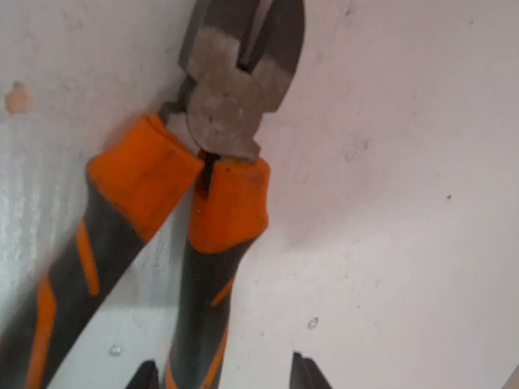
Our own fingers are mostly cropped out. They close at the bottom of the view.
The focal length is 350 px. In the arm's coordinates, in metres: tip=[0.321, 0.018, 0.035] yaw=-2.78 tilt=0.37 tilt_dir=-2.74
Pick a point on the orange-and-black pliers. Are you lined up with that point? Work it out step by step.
Orange-and-black pliers: pixel (141, 176)
Going straight down, the gripper lands at: (228, 358)
Offset right in the image ≈ -0.018 m
Offset up in the image ≈ 0.057 m
Image right, in the arm's axes = (cos(yaw), sin(yaw)) = (cos(-2.78), sin(-2.78)) = (-0.935, -0.354)
Image up, in the arm's axes = (-sin(yaw), cos(yaw)) = (0.354, -0.935)
Move = offset right * image right + offset up * image up = -0.018 * (-0.935, -0.354) + 0.057 * (0.354, -0.935) = (0.037, -0.047) m
Target = tip + move = (0.321, 0.018) + (0.037, -0.047) = (0.358, -0.029) m
Length of the move = sqrt(0.037^2 + (-0.047)^2) = 0.060 m
Lined up (within 0.02 m)? 0.060 >= 0.02, so no
